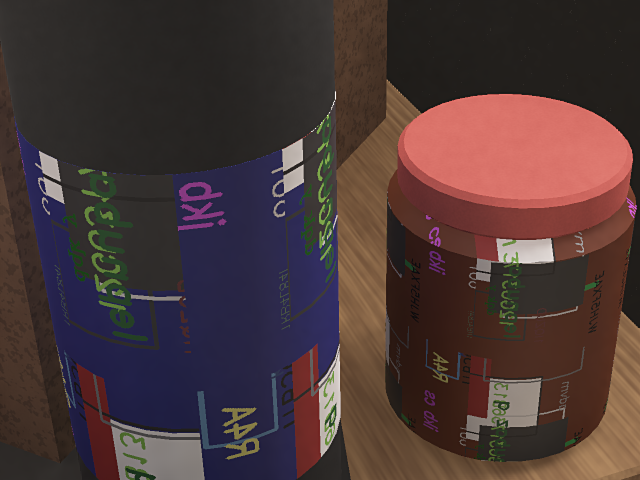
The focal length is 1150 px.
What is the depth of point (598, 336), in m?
0.391
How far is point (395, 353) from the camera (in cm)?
41.6
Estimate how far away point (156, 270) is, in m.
0.298
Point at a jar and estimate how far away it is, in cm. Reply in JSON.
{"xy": [506, 274], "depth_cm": 36.4}
